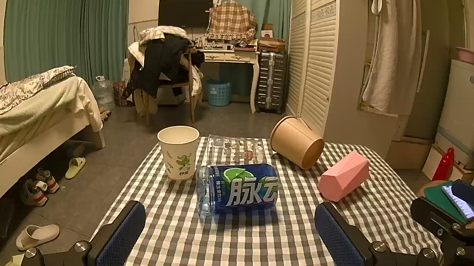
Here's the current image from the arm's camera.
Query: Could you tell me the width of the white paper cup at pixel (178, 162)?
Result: About 5.6 cm, judging by the image.
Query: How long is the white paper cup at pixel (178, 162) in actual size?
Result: I'd guess 9.7 cm.
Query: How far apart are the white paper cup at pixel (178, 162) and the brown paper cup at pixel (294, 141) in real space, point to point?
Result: Close to 21.7 cm.
